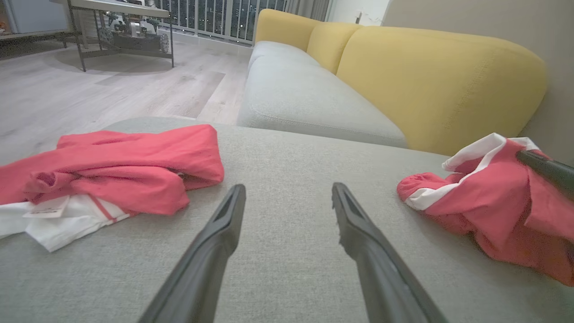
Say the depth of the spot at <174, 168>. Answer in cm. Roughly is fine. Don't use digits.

Twenty-three centimetres.

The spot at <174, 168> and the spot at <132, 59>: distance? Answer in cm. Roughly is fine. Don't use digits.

Two hundred twenty-one centimetres.

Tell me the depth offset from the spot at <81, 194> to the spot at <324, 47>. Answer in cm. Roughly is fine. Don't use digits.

One hundred fifty-seven centimetres.

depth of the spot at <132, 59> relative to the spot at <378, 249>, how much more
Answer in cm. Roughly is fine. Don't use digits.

One hundred eighty-one centimetres.

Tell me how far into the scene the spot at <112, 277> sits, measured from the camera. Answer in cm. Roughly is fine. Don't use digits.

Seventeen centimetres.

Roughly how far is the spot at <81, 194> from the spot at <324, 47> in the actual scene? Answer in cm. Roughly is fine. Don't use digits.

One hundred eighty-eight centimetres.

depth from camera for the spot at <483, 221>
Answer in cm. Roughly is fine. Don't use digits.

Twenty-three centimetres.

